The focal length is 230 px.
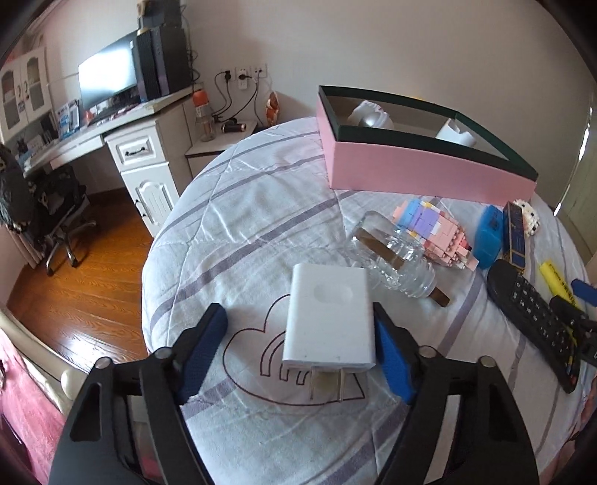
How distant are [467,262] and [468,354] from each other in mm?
56

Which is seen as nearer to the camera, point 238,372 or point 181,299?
point 238,372

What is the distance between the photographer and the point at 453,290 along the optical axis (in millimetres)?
120

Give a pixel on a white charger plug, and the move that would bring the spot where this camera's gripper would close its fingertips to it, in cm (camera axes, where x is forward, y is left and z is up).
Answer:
(328, 317), offset (-3.4, -1.6, 0.3)

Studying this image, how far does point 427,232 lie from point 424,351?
66 millimetres

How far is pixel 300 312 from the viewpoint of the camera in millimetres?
98

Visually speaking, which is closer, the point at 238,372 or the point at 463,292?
the point at 238,372

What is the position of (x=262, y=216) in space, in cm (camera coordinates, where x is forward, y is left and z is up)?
(16.8, 2.3, 2.1)

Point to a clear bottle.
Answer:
(395, 257)

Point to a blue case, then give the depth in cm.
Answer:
(489, 235), 13.8 cm

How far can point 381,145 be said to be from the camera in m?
0.166

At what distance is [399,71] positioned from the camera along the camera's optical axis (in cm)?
92.5

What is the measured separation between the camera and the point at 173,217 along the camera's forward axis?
17.6 cm

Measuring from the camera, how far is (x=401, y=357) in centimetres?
6.9

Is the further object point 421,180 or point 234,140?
point 234,140

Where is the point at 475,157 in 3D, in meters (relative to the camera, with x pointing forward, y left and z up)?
(0.159, -0.178, 0.086)

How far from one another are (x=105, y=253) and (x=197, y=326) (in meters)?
1.552

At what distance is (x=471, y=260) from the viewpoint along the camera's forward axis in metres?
0.111

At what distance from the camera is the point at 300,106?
1134mm

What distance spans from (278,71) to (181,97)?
0.536 metres
